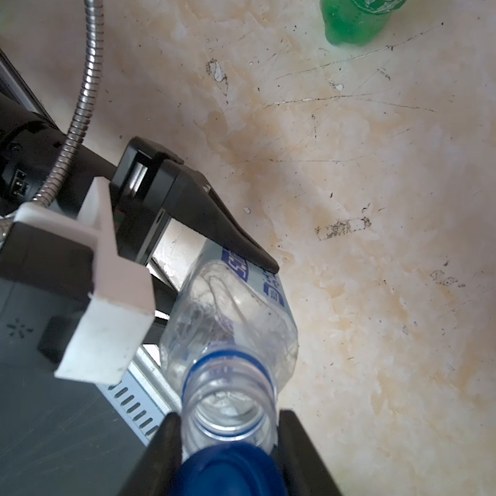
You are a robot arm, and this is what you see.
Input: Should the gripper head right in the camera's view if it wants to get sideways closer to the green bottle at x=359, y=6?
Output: yes
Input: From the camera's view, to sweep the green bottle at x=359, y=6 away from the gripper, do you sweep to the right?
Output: yes
